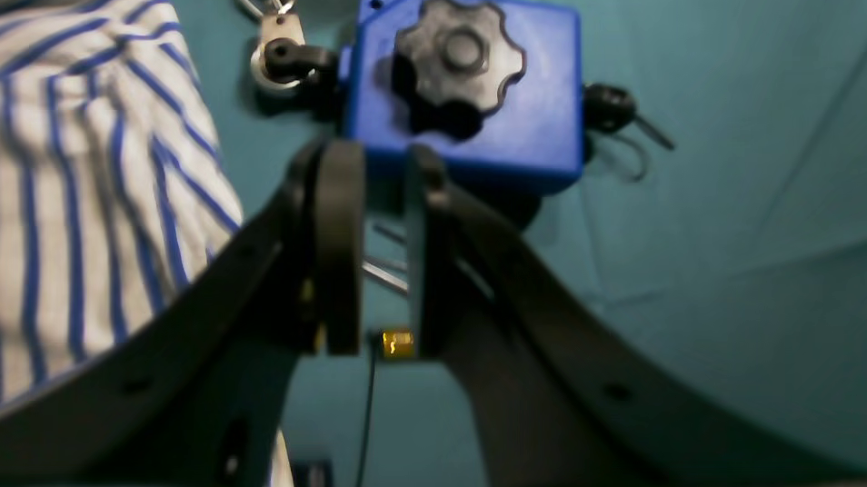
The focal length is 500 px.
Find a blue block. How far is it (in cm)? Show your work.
Pixel: (521, 155)
Opposite edges: (343, 74), (580, 101)
Apparent size = √((580 - 343)² + (101 - 74)²) = 239 px
Real size ≈ 12.3 cm
Depth = focal length × real size / apparent size = 500 × 12.3 / 239 = 25.7 cm
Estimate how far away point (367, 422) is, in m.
0.247
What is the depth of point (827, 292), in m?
0.315
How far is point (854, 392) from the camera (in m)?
0.305
